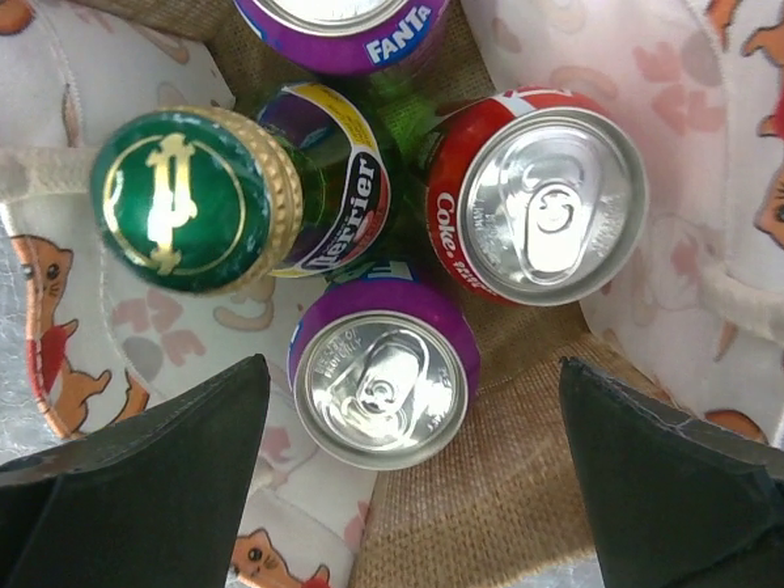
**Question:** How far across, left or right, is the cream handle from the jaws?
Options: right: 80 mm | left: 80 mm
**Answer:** right: 80 mm

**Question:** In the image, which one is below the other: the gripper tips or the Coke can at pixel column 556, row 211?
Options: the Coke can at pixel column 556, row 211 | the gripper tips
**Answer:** the gripper tips

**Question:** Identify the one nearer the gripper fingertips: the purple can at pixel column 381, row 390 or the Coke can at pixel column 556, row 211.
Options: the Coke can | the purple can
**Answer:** the purple can

